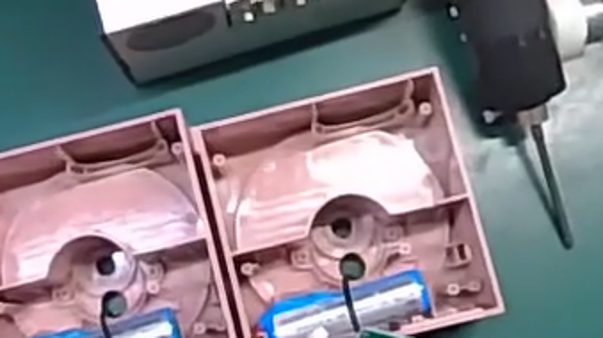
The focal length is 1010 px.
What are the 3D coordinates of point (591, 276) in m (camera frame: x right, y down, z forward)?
(0.128, 0.048, 0.453)

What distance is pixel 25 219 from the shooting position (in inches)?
17.01

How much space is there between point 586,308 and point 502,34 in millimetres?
128

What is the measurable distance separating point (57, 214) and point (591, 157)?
0.765 feet

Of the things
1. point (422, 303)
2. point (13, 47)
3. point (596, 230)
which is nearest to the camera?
point (422, 303)

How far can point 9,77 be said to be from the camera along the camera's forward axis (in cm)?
53.9

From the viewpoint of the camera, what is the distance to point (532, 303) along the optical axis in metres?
0.446

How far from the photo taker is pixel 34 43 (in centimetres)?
54.3

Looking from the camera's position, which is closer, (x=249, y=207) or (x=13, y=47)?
(x=249, y=207)

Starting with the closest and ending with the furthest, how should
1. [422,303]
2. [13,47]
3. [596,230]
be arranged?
1. [422,303]
2. [596,230]
3. [13,47]

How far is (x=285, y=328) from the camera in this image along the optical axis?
408mm

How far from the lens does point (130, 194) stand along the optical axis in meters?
0.435

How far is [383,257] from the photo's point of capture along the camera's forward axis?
1.400 feet

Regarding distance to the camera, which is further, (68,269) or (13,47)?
(13,47)

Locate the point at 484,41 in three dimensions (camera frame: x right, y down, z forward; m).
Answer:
(0.075, -0.052, 0.422)

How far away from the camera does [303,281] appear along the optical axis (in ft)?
1.399

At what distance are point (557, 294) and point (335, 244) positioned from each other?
10.1cm

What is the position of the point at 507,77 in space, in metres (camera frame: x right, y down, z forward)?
(0.085, -0.038, 0.425)

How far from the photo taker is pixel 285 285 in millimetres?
426

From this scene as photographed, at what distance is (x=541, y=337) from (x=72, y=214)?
21.1 cm

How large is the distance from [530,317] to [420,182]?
0.077 meters

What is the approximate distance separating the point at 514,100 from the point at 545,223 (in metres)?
0.059
